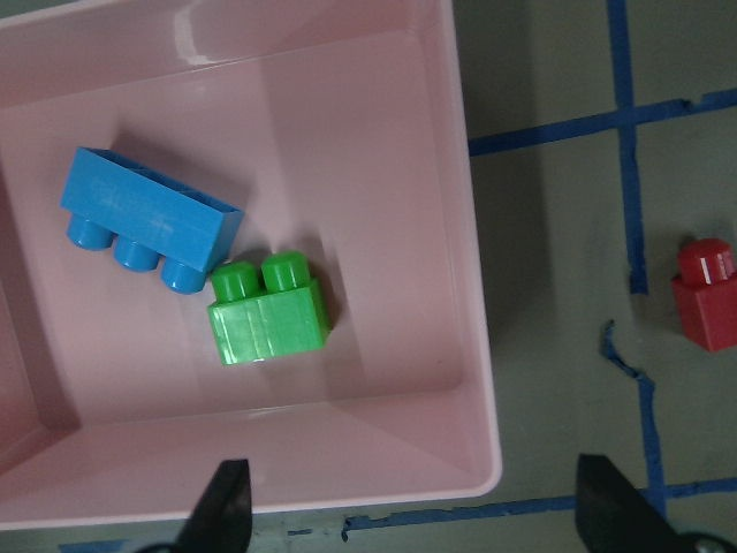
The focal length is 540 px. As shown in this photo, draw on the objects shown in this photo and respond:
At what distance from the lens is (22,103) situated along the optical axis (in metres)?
0.334

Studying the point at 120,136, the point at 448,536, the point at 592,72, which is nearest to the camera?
the point at 592,72

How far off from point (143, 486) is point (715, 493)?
1.156 feet

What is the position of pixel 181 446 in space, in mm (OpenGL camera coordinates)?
(-117, -105, -331)

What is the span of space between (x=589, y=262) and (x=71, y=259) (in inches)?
12.97

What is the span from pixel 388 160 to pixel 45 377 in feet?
0.916

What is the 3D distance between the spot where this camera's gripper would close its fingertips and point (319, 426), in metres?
0.175

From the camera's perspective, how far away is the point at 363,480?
0.266 metres

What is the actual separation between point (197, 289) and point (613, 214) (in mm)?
252

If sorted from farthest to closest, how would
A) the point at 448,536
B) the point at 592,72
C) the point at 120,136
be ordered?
1. the point at 448,536
2. the point at 120,136
3. the point at 592,72

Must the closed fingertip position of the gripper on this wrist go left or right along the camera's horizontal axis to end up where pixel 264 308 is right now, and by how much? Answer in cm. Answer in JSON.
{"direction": "left", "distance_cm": 7.3}

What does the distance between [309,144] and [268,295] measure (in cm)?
9.4

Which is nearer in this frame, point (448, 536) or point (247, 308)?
point (247, 308)

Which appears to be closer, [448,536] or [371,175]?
[371,175]

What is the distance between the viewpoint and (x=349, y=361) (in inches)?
13.68

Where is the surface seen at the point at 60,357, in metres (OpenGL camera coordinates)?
(-0.213, -0.056, -0.367)

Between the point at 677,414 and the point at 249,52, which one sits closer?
the point at 249,52

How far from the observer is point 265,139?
1.065ft

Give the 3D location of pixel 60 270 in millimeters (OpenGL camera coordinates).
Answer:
(-206, 4, -354)

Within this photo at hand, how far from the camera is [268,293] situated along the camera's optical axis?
12.25 inches

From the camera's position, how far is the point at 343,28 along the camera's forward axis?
29.3 cm

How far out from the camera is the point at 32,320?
1.192 feet

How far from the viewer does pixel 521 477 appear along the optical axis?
1.165ft

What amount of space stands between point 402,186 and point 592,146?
0.367 feet

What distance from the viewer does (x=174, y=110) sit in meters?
0.326

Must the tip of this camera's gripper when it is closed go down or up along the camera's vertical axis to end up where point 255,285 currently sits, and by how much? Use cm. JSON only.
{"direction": "up", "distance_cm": 5.3}

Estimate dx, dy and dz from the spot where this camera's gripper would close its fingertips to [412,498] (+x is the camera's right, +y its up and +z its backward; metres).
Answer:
(0.008, -0.046, -0.089)
